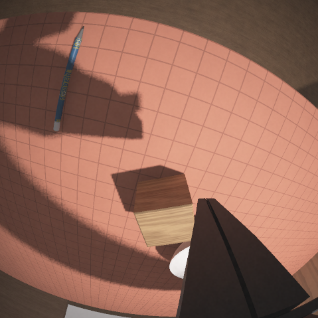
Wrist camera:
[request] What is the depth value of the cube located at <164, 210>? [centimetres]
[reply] Looks like 15.6 cm.
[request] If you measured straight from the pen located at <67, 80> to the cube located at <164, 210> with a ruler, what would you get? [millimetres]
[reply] 161 mm
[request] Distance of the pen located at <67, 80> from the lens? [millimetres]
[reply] Estimated at 148 mm.
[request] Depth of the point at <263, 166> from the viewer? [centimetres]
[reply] I'd estimate 20.3 cm.
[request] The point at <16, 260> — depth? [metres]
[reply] About 0.327 m.
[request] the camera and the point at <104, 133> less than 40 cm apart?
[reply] Yes.
